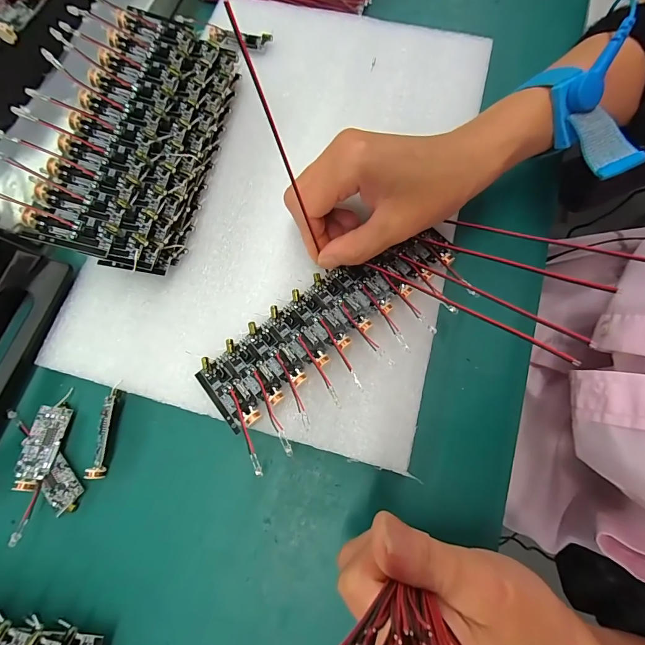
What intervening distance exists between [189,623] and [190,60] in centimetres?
31.6

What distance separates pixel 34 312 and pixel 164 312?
78 millimetres

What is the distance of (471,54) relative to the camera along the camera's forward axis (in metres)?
0.27

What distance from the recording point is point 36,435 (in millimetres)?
201

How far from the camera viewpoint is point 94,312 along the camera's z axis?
0.726 feet

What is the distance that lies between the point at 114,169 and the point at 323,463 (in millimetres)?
201

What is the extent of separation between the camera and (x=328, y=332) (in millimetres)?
208

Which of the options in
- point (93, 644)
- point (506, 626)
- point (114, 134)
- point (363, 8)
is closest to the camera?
point (506, 626)

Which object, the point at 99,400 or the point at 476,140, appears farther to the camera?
the point at 99,400

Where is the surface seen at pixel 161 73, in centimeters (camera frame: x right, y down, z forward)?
(-9.8, -15.2, 22.5)

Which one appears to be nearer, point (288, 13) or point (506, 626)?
point (506, 626)

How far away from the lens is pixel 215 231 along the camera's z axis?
236 millimetres

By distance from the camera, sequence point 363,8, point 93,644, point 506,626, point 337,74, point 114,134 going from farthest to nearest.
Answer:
point 363,8
point 337,74
point 114,134
point 93,644
point 506,626

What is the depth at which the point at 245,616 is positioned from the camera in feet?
0.59

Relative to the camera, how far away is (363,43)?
27.6cm

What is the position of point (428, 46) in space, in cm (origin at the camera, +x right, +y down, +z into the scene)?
(8.0, -20.8, 27.7)

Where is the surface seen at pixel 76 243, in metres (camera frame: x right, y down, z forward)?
(-0.129, -0.041, 0.193)

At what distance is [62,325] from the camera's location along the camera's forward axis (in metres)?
0.22

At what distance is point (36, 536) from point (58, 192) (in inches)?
7.05

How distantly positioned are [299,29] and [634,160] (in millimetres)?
250

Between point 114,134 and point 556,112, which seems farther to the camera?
point 114,134

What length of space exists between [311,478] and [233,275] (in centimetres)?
12.6

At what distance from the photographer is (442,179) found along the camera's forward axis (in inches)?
7.05
